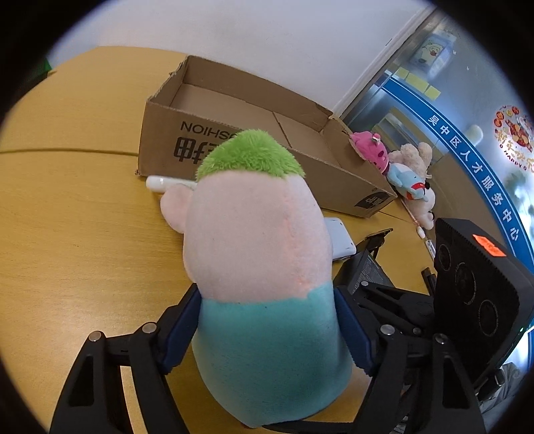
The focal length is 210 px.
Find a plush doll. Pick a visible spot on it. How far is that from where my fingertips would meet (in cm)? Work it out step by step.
Where the fingertips would meet: at (268, 283), depth: about 13.1 cm
Plush doll: at (260, 267), depth: about 9.3 cm
Forward = object depth - fingertip depth = 9.3 - 13.1 = -3.8 cm
Right of the fingertips: about -0.3 cm
Down from the fingertips: about -1.8 cm
Straight-line distance = sqrt(forward^2 + right^2 + down^2) = sqrt((-3.8)^2 + (-0.3)^2 + (-1.8)^2) = 4.2 cm
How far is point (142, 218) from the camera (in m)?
0.172
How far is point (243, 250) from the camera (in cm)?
9.5
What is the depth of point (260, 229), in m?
0.096
